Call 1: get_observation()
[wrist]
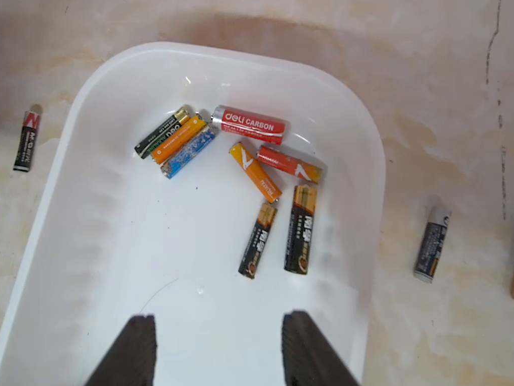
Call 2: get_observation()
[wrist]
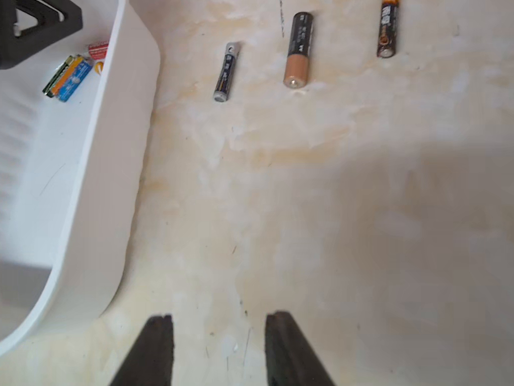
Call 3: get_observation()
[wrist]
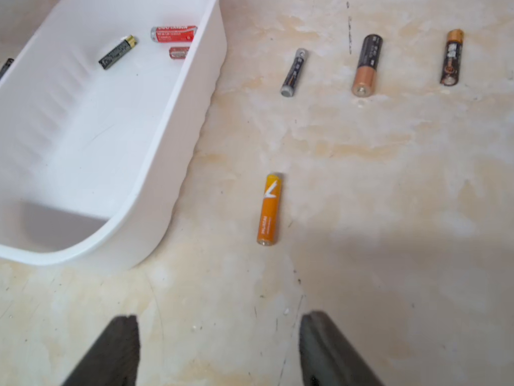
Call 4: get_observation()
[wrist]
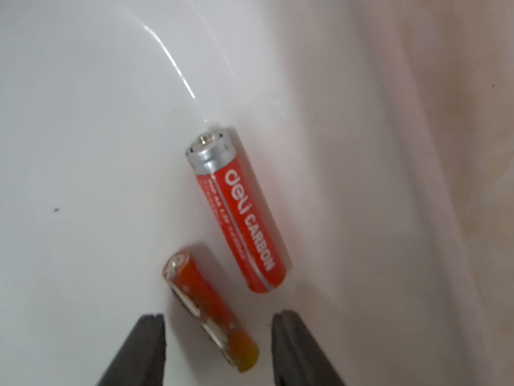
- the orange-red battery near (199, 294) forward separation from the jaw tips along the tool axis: 12 mm
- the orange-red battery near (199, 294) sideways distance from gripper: left by 5 mm
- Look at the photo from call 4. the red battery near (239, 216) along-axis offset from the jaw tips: 18 mm
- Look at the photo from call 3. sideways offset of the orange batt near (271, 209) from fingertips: right by 35 mm
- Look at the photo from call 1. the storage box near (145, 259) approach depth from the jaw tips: 109 mm
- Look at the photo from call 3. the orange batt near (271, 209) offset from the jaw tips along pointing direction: 115 mm
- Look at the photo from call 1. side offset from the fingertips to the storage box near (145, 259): left by 47 mm
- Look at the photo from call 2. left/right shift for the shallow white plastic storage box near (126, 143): left by 60 mm
